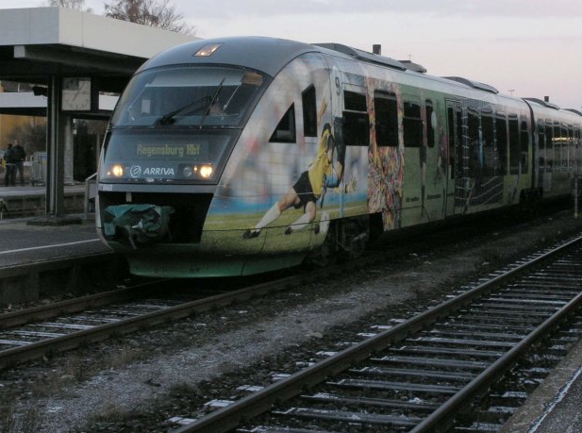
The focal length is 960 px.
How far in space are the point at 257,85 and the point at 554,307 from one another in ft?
14.0

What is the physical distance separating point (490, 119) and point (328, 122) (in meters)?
7.57

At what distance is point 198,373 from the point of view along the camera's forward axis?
25.3 feet

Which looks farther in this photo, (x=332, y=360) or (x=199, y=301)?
(x=199, y=301)

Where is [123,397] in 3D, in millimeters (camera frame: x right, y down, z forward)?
(-1181, 1277, 6951)

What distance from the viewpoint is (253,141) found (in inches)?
425

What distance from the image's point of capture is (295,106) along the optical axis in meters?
11.5

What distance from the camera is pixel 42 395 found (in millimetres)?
7015

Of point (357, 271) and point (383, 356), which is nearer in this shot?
point (383, 356)

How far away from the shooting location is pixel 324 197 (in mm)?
12199

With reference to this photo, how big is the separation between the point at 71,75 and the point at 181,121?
9309 mm

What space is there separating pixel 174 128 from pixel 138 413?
5.03 m

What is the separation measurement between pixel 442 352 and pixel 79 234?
32.5ft

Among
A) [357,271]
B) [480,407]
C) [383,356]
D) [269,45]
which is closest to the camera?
[480,407]

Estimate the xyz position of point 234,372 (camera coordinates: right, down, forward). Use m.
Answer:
(-0.44, 1.22, 7.66)

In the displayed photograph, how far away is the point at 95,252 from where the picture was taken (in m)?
13.6

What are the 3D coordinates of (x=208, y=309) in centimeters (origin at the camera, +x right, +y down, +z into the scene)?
(-89, 102, 1062)

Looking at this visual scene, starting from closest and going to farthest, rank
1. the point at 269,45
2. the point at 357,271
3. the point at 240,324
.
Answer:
the point at 240,324, the point at 269,45, the point at 357,271

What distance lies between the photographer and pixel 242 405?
245 inches

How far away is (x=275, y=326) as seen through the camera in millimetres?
9640

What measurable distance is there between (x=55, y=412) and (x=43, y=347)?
1.90 metres

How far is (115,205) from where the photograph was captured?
1111 centimetres

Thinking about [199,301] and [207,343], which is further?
[199,301]
